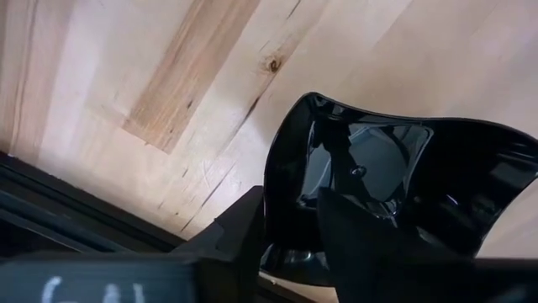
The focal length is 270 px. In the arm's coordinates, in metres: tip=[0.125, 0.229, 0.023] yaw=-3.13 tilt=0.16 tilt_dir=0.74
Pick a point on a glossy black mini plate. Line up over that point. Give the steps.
Glossy black mini plate: at (395, 194)
Where the gripper would land: (297, 184)
Error right in the picture: about 0.043 m
Error up in the picture: about -0.004 m
Picture right, in the arm's axes = (cos(yaw), sin(yaw)) = (cos(-3.13), sin(-3.13)) = (-1.000, -0.012)
Picture up, in the arm's axes = (-sin(yaw), cos(yaw)) = (0.012, -1.000)
Move = error right * picture right + error up * picture up = 0.043 * (-1.000, -0.012) + (-0.004) * (0.012, -1.000) = (-0.043, 0.003) m
Goal = tip + move = (0.125, 0.229) + (-0.043, 0.003) = (0.082, 0.232) m
Length of the move = sqrt((-0.043)^2 + 0.003^2) = 0.043 m
Lined up before the move (within 0.02 m)? 0.043 >= 0.02, so no
